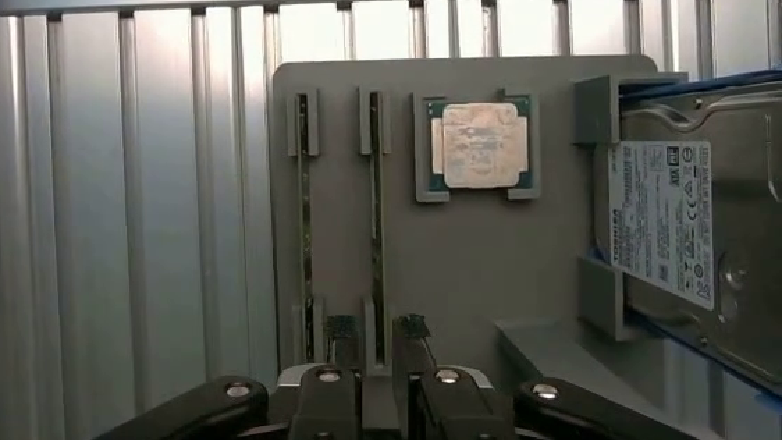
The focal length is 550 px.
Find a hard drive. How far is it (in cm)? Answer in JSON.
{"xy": [699, 220], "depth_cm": 20.3}
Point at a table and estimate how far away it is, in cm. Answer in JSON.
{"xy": [142, 220], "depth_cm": 29.9}
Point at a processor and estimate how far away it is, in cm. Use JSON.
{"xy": [486, 144], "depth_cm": 27.9}
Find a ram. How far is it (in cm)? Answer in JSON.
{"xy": [374, 206], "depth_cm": 28.0}
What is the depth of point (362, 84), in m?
0.29
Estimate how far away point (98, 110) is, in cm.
30.0
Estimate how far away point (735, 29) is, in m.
0.30
